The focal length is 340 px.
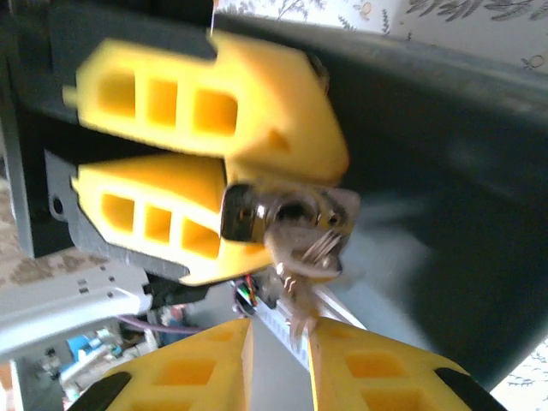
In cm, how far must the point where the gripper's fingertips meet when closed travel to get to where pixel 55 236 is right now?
7.8

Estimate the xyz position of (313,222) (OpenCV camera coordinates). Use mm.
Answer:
(8, 3, 68)

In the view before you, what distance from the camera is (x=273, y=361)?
1.630 feet

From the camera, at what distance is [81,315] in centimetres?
36.2

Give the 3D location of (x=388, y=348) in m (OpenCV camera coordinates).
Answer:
(0.024, 0.030, 0.071)

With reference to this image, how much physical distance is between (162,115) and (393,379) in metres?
0.07

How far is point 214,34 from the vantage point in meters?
0.07

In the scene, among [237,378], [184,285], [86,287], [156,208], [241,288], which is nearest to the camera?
[237,378]

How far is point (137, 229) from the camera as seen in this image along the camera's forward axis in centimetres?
8.8

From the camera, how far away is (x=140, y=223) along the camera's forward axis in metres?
0.09

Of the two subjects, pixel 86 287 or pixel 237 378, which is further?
pixel 86 287

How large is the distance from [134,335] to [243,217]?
1.45 metres

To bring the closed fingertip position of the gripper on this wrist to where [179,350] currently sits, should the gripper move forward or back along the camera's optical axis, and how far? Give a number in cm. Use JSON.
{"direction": "back", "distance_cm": 2.2}

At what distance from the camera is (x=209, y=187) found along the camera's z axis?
0.09 metres

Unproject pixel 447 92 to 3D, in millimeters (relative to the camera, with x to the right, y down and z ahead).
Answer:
(40, -26, 78)

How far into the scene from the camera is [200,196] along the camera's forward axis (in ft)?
0.27

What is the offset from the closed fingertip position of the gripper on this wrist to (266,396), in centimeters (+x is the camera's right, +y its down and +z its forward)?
(-1.7, 27.8, 45.3)

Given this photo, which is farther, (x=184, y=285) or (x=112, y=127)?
(x=184, y=285)

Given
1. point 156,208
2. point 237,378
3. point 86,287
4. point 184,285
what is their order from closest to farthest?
point 237,378 < point 156,208 < point 86,287 < point 184,285

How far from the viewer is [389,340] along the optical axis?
7.4cm

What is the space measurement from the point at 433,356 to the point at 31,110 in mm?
114

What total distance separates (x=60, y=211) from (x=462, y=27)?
0.22m

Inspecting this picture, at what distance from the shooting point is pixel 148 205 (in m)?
0.09

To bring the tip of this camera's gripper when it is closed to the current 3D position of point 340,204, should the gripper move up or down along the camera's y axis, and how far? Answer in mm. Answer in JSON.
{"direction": "up", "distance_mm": 36}

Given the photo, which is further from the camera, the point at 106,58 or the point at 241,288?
the point at 241,288

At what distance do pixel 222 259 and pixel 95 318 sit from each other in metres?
0.36
